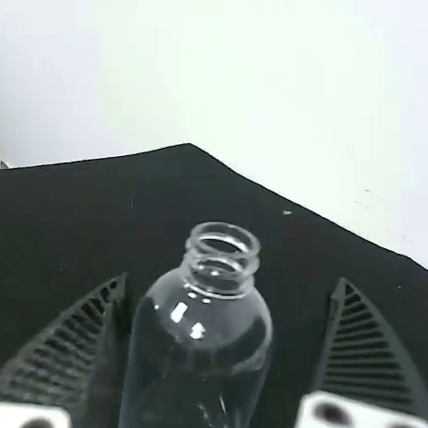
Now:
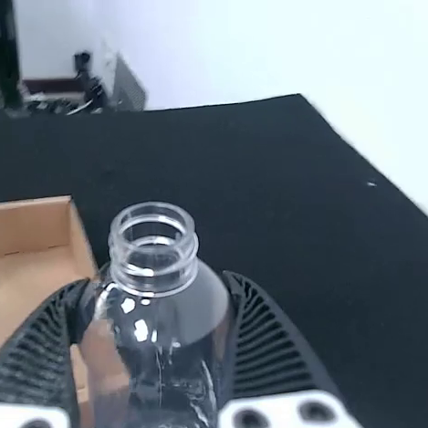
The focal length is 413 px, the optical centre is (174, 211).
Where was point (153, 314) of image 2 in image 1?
moved
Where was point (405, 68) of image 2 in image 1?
[287, 93]
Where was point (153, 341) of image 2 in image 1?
moved
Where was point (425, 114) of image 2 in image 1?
[320, 133]
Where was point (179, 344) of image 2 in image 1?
moved
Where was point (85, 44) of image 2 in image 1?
out of view
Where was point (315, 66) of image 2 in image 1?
[198, 116]
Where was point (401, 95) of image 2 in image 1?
[290, 120]
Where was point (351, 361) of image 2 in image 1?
out of view
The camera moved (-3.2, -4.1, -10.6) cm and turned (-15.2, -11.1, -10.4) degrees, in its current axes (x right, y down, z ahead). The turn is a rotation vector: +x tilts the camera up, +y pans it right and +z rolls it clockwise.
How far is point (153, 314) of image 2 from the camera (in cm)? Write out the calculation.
Same point in image 1: it moved, so can't triangulate
Depth by eye ≈ 10.5 cm
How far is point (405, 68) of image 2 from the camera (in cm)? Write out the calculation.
Same point in image 1: (287, 93)
Lens distortion: small
Without the rotation = (287, 93) rotated by (15.2, 11.1, 10.4) degrees = (435, -19)
Parallax in y = -19 - 68 = -87 px
Pixels from centre = -19 - 211 = -230 px
Depth = (focal length * move down - pixels from centre * move ahead) / parallax = (413 * (-4.1) - (-230) * (-10.6)) / (-87) = (-1693.3 - 2438) / (-87) = -4131.3 / (-87) = 47.5 cm
